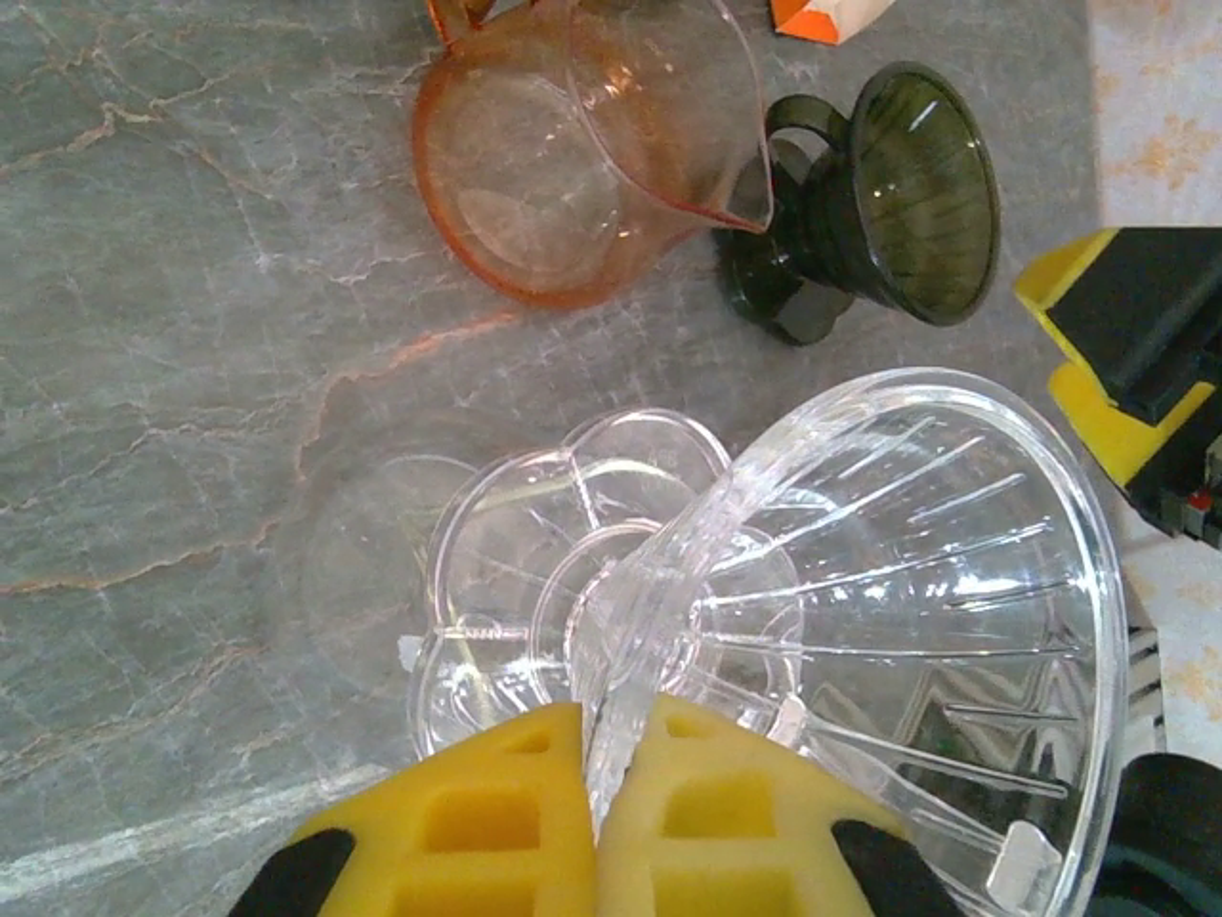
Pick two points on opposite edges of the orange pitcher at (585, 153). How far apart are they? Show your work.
Actual size ≈ 12.0 cm
Opposite edges: (415, 153), (766, 153)
Size in pixels = 766 − 415 = 351 px
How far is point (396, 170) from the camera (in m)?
0.26
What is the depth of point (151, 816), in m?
0.21
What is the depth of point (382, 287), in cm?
25.4
